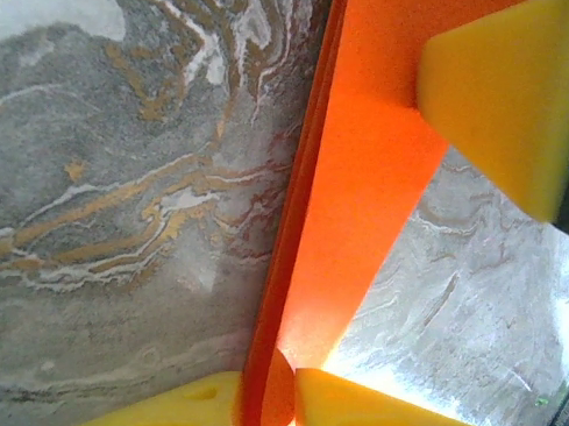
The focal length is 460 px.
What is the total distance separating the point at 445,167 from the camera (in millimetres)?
142

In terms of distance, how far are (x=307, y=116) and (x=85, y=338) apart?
57mm

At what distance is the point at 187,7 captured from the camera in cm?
6.9

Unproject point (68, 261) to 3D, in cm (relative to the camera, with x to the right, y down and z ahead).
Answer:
(-3.1, 0.7, 6.3)

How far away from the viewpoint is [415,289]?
14.4 centimetres

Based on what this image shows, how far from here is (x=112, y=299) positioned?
6.9 centimetres

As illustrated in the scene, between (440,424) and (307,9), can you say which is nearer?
(440,424)

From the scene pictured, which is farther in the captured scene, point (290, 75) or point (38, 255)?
point (290, 75)

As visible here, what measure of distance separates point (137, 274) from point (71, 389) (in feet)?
0.065

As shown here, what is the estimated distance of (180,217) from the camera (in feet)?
0.248

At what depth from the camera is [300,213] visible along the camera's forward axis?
0.094 meters

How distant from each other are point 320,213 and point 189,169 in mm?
33

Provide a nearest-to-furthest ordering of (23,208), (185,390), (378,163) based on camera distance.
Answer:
(23,208), (185,390), (378,163)

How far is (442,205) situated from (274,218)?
0.246 feet

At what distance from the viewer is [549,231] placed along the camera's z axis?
24.4 centimetres

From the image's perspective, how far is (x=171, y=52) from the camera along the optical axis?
0.069 m

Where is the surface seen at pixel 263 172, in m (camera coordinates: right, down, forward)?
(-0.004, -0.008, 0.087)

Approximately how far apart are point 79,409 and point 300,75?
0.231 ft

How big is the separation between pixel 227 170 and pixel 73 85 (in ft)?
0.097

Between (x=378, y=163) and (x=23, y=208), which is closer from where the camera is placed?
(x=23, y=208)

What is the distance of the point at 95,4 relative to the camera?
5.9 cm

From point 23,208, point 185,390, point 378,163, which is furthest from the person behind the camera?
point 378,163

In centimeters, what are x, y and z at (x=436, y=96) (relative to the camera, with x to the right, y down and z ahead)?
(3.0, -2.3, 9.2)
